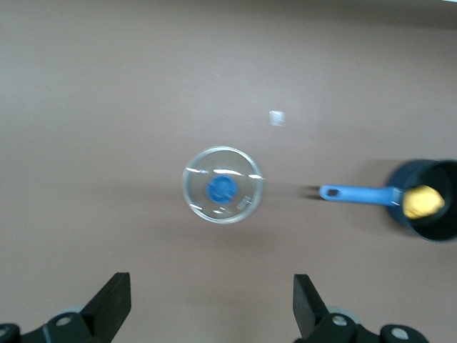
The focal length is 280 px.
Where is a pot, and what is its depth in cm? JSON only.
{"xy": [435, 225], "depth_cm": 60.8}
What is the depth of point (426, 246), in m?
0.637
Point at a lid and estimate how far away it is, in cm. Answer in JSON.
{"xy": [224, 186], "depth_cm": 55.7}
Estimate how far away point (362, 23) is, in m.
0.579
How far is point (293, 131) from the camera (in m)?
0.604
